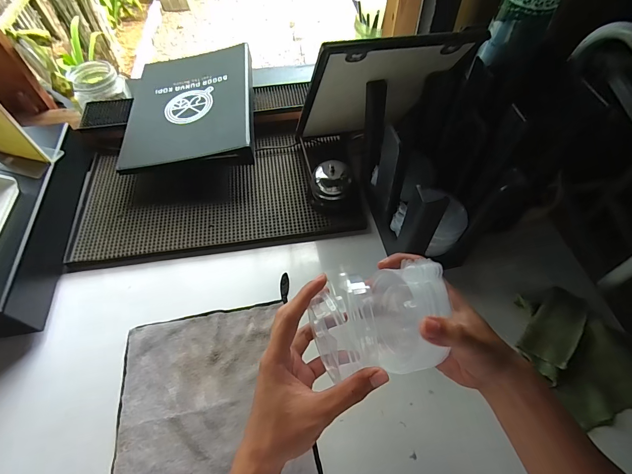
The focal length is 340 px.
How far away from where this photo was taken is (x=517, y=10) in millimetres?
413

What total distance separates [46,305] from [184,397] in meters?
0.253

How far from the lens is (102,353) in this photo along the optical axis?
1.532 feet

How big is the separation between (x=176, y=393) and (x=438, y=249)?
0.407 meters

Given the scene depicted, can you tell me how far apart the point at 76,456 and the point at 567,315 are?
0.653 metres

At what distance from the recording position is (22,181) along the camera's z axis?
527mm

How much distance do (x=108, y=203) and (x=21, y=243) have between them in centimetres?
15.8

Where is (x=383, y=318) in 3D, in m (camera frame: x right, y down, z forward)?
(0.068, 0.082, 0.341)

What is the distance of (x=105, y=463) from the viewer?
0.405 meters

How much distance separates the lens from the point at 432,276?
0.281 meters

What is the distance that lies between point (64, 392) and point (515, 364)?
1.742 ft

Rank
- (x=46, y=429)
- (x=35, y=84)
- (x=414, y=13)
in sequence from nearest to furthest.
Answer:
(x=46, y=429) → (x=414, y=13) → (x=35, y=84)

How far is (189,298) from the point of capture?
0.531 meters

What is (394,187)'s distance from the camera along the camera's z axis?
1.569ft

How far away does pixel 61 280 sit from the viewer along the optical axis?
53.1cm

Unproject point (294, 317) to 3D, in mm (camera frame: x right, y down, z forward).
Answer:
(-18, 69, 289)

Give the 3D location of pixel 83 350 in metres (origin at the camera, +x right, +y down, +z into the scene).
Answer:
(-0.320, 0.157, 0.466)

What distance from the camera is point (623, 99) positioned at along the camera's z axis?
1.600 feet

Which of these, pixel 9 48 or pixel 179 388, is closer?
pixel 179 388

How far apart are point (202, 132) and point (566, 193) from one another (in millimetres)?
655

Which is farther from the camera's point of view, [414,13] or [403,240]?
[414,13]

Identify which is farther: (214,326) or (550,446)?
(214,326)

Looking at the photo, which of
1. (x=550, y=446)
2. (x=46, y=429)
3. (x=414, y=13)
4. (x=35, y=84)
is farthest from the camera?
(x=35, y=84)
